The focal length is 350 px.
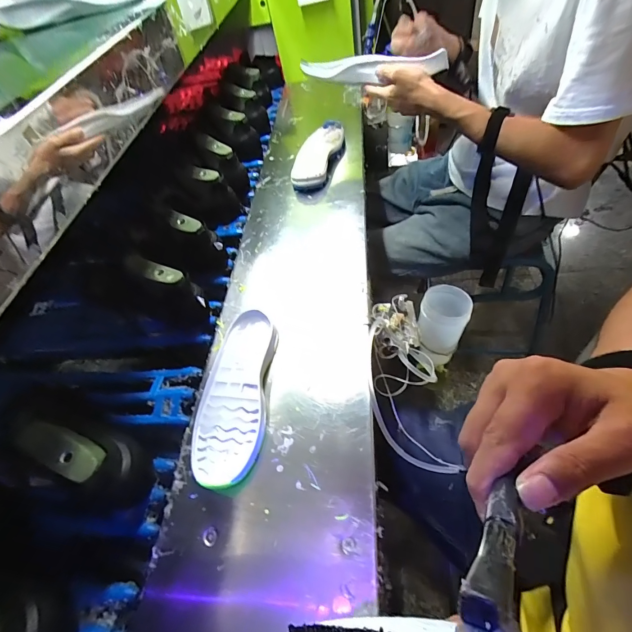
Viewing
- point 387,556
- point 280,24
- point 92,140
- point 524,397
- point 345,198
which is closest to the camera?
point 524,397

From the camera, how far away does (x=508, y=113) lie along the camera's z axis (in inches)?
20.83

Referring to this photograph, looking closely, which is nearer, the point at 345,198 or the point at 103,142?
the point at 345,198

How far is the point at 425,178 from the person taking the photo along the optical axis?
846 mm

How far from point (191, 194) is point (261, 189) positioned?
14.8 centimetres

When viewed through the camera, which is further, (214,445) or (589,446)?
(214,445)

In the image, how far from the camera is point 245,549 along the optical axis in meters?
0.373

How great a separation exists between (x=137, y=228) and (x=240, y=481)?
560 millimetres

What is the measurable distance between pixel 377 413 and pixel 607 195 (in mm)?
1625

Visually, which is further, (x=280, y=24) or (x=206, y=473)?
(x=280, y=24)

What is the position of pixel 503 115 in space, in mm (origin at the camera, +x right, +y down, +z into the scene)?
(285, -306, 541)

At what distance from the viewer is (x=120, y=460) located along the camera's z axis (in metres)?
0.426

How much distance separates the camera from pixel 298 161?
31.24 inches

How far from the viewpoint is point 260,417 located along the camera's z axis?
17.74 inches

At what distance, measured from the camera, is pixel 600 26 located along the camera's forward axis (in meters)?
0.423

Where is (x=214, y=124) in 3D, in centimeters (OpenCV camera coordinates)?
(-26.7, -50.4, 93.3)

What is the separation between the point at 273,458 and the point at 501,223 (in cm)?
63.0

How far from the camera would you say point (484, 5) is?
2.178 ft

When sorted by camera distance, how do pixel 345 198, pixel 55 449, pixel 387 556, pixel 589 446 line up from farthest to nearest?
pixel 387 556 → pixel 345 198 → pixel 55 449 → pixel 589 446

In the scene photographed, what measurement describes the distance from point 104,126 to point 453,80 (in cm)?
75.3

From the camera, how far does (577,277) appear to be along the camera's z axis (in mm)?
1285

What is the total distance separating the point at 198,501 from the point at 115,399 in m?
0.249

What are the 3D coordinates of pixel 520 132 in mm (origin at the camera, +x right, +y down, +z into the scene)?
(299, -268, 518)
